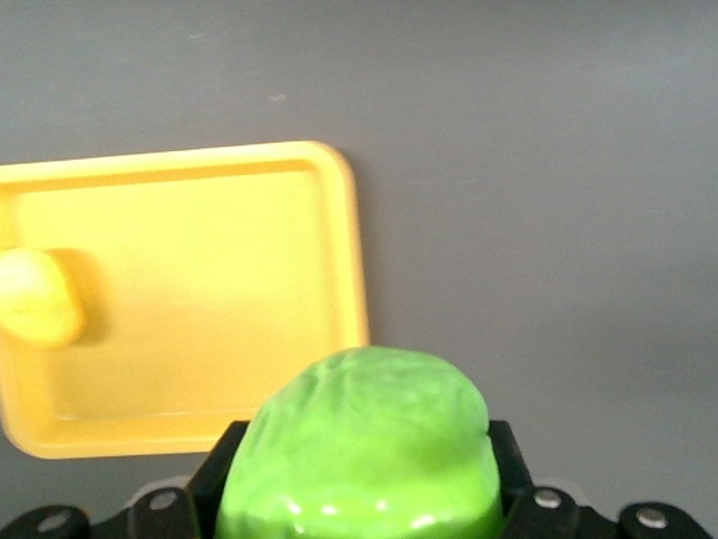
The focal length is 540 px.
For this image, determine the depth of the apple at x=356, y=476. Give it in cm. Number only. 11.8
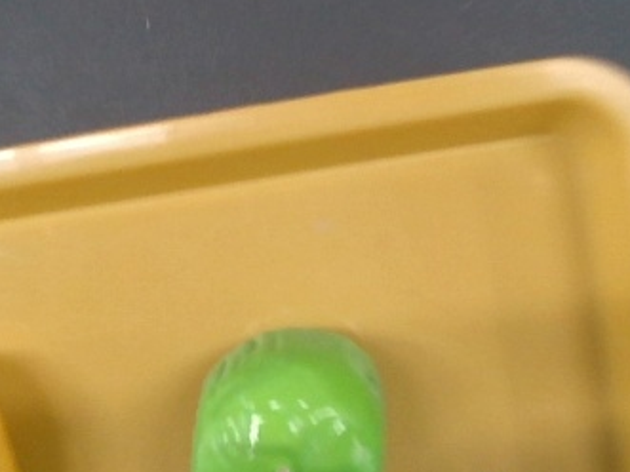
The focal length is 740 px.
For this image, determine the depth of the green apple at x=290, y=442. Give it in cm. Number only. 21.1
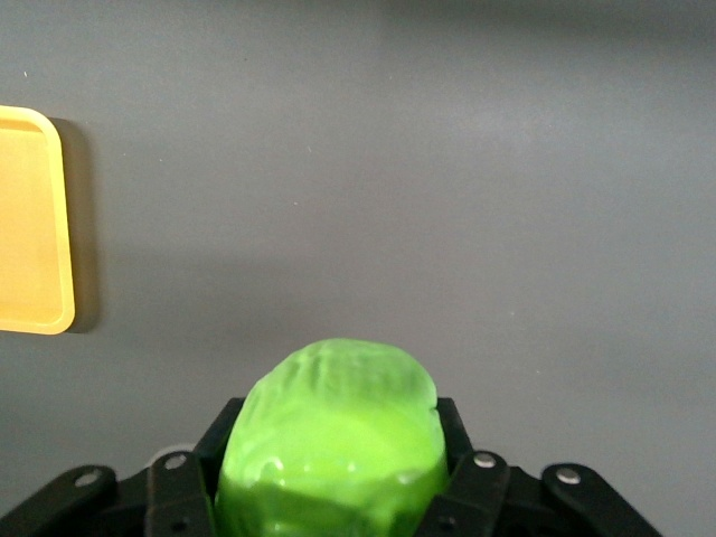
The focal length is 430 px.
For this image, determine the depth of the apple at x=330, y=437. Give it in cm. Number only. 11.8
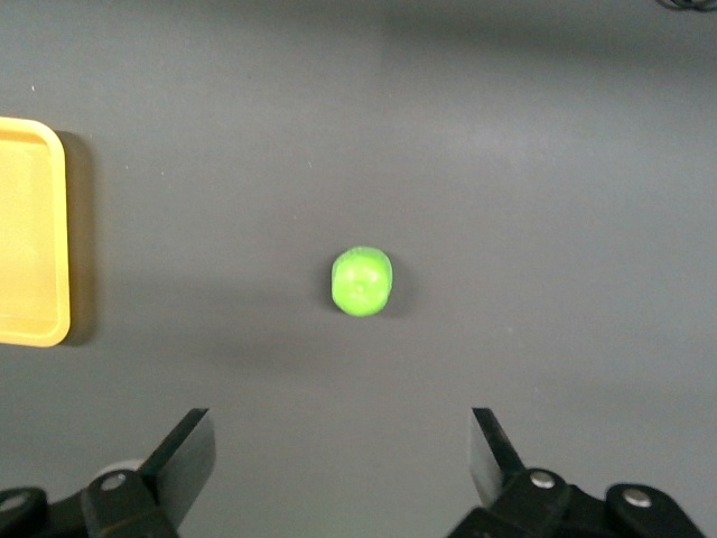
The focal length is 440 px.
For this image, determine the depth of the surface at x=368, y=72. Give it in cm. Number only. 47.6
